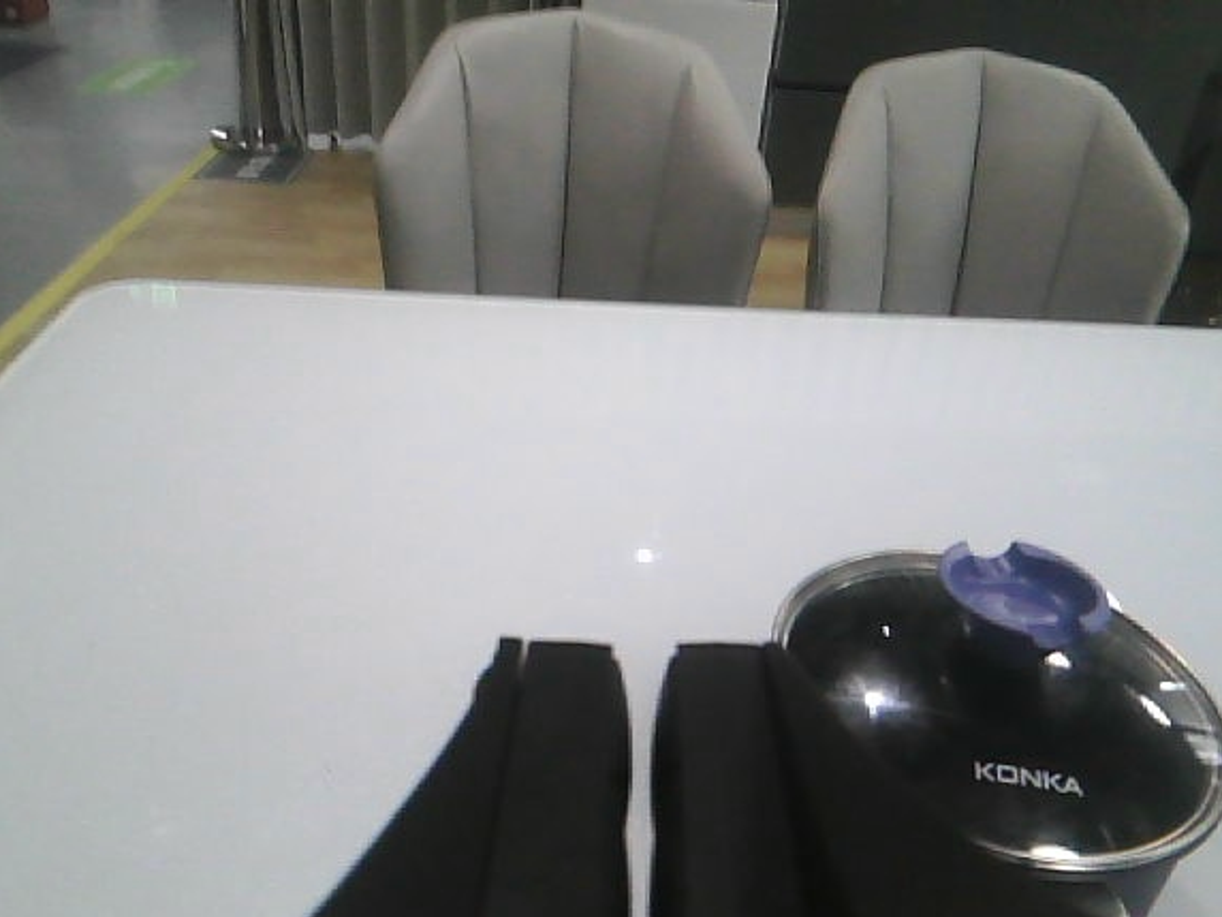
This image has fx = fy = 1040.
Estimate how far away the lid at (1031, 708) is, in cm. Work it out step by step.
Real size: about 16.5 cm
Edges: (866, 557), (1184, 848)
Size in the image = sqrt((1184 - 866)^2 + (848 - 557)^2) = 431 px
Distance from the camera = focal length * real size / size in the image = 1040 * 16.5 / 431 = 39.8 cm
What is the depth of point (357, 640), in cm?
52.8
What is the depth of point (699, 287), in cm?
132.8
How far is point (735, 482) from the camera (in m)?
0.691
